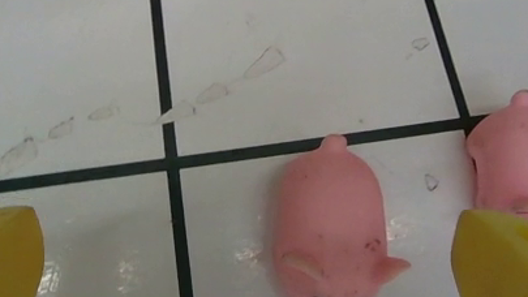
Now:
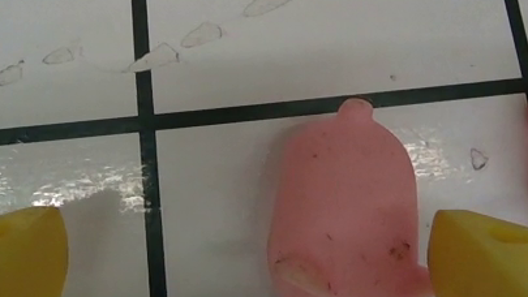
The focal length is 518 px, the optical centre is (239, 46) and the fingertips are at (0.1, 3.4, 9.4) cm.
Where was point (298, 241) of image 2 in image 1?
[296, 240]
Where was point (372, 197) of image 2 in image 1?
[350, 205]
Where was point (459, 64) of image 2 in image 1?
[411, 109]
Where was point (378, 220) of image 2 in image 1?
[356, 222]
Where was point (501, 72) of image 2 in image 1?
[443, 114]
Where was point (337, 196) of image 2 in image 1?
[324, 205]
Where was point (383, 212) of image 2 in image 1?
[360, 217]
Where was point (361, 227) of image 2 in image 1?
[343, 227]
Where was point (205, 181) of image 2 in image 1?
[220, 207]
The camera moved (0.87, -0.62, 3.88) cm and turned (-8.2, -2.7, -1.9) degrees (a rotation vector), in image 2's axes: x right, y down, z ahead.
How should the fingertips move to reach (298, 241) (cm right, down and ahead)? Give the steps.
In image 1: (296, 240)
Lens distortion: small
Without the rotation = (296, 240) rotated by (8.2, 2.7, 1.9) degrees = (313, 162)
Shift in y = 162 - 241 = -79 px
Pixels from centre = 162 - 46 = 116 px
Depth = (focal length · move down - pixels from centre · move ahead) / shift = (518 · (-0.62) - 116 · 3.88) / (-79) = (-321.16 - 450.08) / (-79) = -771.24 / (-79) = 9.8 cm
Right of the camera = (x - centre x) · depth / focal length = (298 - 239) · 9.8 / 518 = 1.1 cm
Down from the camera = (y - centre y) · depth / focal length = (241 - 46) · 9.8 / 518 = 3.7 cm
Offset = (right, down, depth) - fingertips = (1.1, 3.7, 9.8) - (0.1, 3.4, 9.4) = (1.0, 0.3, 0.4) cm
Would the fingertips close on that exact spot? yes
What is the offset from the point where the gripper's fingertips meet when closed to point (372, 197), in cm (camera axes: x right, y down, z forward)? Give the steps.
In image 1: (350, 205)
Lens distortion: small
Without the rotation = (350, 205) rotated by (8.2, 2.7, 1.9) degrees = (368, 132)
Shift in y = 132 - 197 = -65 px
Pixels from centre = 132 - 46 = 86 px
Depth = (focal length · move down - pixels from centre · move ahead) / shift = (518 · (-0.62) - 86 · 3.88) / (-65) = (-321.16 - 333.68) / (-65) = -654.84 / (-65) = 10.1 cm
Right of the camera = (x - centre x) · depth / focal length = (372 - 239) · 10.1 / 518 = 2.6 cm
Down from the camera = (y - centre y) · depth / focal length = (197 - 46) · 10.1 / 518 = 2.9 cm
Offset = (right, down, depth) - fingertips = (2.6, 2.9, 10.1) - (0.1, 3.4, 9.4) = (2.5, -0.5, 0.7) cm
Would the fingertips close on that exact spot? maybe
